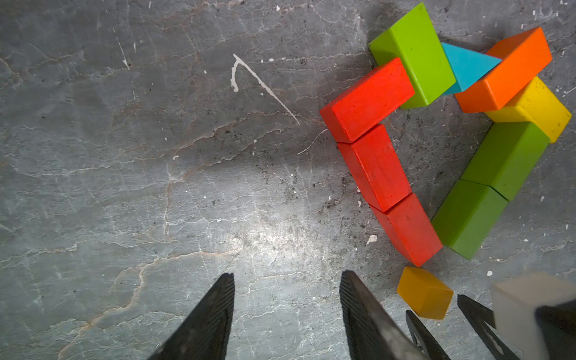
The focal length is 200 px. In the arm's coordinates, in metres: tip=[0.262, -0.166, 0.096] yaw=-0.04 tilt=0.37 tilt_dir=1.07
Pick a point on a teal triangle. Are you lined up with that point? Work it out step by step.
Teal triangle: pixel (471, 64)
Spot straight below the gripper: (270, 221)
Error right in the picture ≈ 0.148 m
Error up in the picture ≈ 0.119 m
Picture right, in the arm's axes = (cos(yaw), sin(yaw)) = (cos(-0.04), sin(-0.04)) = (0.999, -0.040)
Picture up, in the arm's axes = (-sin(yaw), cos(yaw)) = (0.040, 0.999)
Move = error right · picture right + error up · picture up = 0.148 · (0.999, -0.040) + 0.119 · (0.040, 0.999) = (0.153, 0.113) m
New position = tip + move = (0.262, -0.166) + (0.153, 0.113) = (0.415, -0.053) m
Length of the move = √(0.153² + 0.113²) = 0.190 m
Lined up (within 0.02 m)? 0.190 ≥ 0.02, so no
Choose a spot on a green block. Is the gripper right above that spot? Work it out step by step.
Green block: pixel (409, 41)
Spot straight below the gripper: (270, 221)
Error right in the picture ≈ 0.095 m
Error up in the picture ≈ 0.130 m
Picture right, in the arm's axes = (cos(yaw), sin(yaw)) = (cos(-0.04), sin(-0.04)) = (0.999, -0.040)
Picture up, in the arm's axes = (-sin(yaw), cos(yaw)) = (0.040, 0.999)
Move = error right · picture right + error up · picture up = 0.095 · (0.999, -0.040) + 0.130 · (0.040, 0.999) = (0.100, 0.126) m
New position = tip + move = (0.262, -0.166) + (0.100, 0.126) = (0.362, -0.040) m
Length of the move = √(0.100² + 0.126²) = 0.161 m
Lined up (within 0.02 m)? 0.161 ≥ 0.02, so no
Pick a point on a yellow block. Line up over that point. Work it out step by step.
Yellow block: pixel (423, 290)
Spot straight below the gripper: (270, 221)
Error right in the picture ≈ 0.138 m
Error up in the picture ≈ -0.062 m
Picture right, in the arm's axes = (cos(yaw), sin(yaw)) = (cos(-0.04), sin(-0.04)) = (0.999, -0.040)
Picture up, in the arm's axes = (-sin(yaw), cos(yaw)) = (0.040, 0.999)
Move = error right · picture right + error up · picture up = 0.138 · (0.999, -0.040) + (-0.062) · (0.040, 0.999) = (0.135, -0.067) m
New position = tip + move = (0.262, -0.166) + (0.135, -0.067) = (0.397, -0.233) m
Length of the move = √(0.135² + (-0.067)²) = 0.151 m
Lined up before moving (within 0.02 m)? 0.151 ≥ 0.02, so no
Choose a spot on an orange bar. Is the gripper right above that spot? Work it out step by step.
Orange bar: pixel (523, 51)
Spot straight below the gripper: (270, 221)
Error right in the picture ≈ 0.194 m
Error up in the picture ≈ 0.130 m
Picture right, in the arm's axes = (cos(yaw), sin(yaw)) = (cos(-0.04), sin(-0.04)) = (0.999, -0.040)
Picture up, in the arm's axes = (-sin(yaw), cos(yaw)) = (0.040, 0.999)
Move = error right · picture right + error up · picture up = 0.194 · (0.999, -0.040) + 0.130 · (0.040, 0.999) = (0.199, 0.122) m
New position = tip + move = (0.262, -0.166) + (0.199, 0.122) = (0.461, -0.044) m
Length of the move = √(0.199² + 0.122²) = 0.233 m
Lined up (within 0.02 m)? 0.233 ≥ 0.02, so no
